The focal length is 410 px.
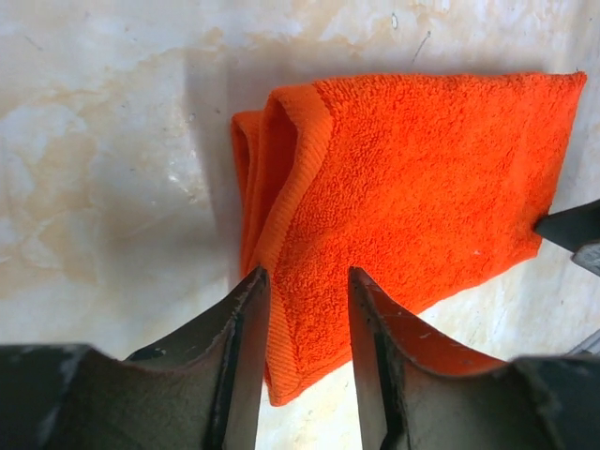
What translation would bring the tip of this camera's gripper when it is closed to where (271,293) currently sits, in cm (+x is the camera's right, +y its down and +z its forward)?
(-1.3, 0.6, 0.1)

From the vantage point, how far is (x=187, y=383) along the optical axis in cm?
4.9

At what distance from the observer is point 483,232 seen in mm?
240

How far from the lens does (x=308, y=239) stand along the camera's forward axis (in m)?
0.152

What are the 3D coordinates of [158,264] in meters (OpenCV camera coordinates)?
(-0.047, 0.013, 0.137)

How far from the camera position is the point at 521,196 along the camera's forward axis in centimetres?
25.8

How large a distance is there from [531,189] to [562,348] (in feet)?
1.048

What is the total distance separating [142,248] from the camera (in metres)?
0.132

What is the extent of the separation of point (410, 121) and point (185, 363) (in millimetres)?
131

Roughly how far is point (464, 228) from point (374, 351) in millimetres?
155

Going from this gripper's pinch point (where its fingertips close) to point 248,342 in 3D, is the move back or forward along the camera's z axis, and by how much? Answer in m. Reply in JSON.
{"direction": "back", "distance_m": 0.052}

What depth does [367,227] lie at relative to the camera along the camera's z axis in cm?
17.1

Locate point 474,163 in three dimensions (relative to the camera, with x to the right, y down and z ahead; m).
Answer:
(0.091, -0.032, 0.209)

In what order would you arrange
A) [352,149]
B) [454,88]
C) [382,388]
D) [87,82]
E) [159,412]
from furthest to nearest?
[454,88], [352,149], [87,82], [382,388], [159,412]

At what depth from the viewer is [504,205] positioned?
24.7cm

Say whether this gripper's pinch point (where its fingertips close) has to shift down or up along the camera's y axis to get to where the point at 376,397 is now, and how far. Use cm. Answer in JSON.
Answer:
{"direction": "down", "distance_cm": 1.9}

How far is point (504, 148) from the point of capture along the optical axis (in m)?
0.223

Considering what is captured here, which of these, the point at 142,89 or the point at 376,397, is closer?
the point at 376,397

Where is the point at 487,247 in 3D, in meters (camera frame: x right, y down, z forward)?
(0.117, 0.014, 0.250)

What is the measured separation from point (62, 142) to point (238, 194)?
0.190 ft

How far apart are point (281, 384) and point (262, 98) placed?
111 millimetres

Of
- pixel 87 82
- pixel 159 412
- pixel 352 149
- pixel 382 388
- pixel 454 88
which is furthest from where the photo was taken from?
pixel 454 88

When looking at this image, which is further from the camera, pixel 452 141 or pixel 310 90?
pixel 452 141

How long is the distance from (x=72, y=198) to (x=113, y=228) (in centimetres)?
1.5

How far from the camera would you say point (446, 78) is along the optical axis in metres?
0.173

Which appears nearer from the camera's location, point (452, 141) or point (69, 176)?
point (69, 176)

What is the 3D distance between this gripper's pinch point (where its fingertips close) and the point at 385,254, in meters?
0.052
